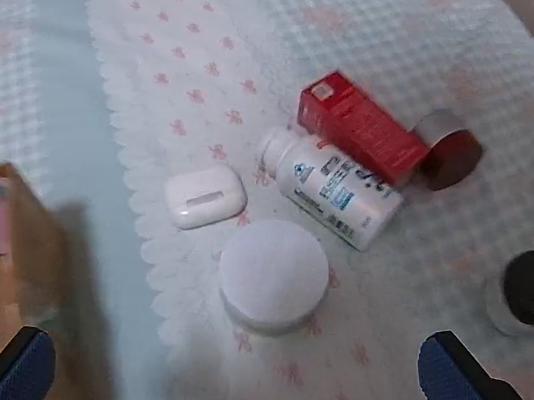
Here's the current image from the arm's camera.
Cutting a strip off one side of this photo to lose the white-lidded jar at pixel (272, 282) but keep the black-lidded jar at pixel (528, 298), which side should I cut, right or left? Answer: left
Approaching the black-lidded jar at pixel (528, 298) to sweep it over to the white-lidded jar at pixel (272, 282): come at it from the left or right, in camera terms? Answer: right
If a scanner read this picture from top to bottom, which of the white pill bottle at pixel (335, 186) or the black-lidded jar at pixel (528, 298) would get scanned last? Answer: the black-lidded jar
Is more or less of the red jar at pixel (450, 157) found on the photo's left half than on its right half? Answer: less
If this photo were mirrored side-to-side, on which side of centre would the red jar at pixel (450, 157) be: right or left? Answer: left
